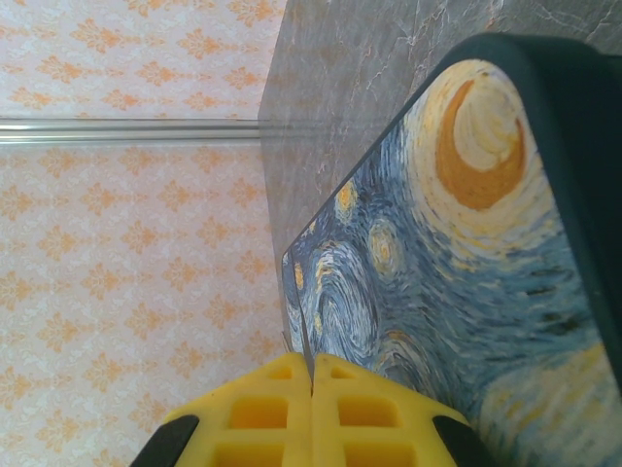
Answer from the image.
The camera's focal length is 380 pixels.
Comparing how far the spot at (409,81) and the spot at (40,242) are from the camera, the farther is the spot at (40,242).
Comparing how far the spot at (193,314) and the spot at (515,24) are from the camera, the farther is the spot at (193,314).
The estimated depth of the spot at (285,243) from the camera is fifty-five centimetres.
The distance between the lens and the spot at (3,239) is sixty centimetres.
